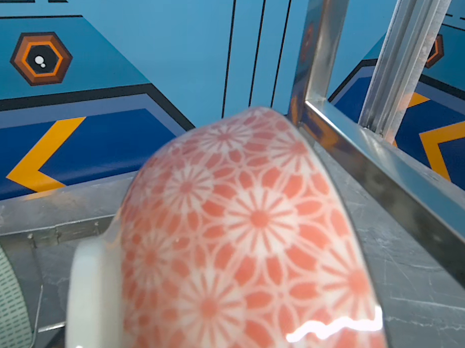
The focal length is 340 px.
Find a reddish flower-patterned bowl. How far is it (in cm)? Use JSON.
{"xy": [227, 176], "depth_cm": 7.4}
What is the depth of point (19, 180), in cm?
33.2
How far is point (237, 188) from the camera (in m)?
0.071
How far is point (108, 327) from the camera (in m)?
0.070
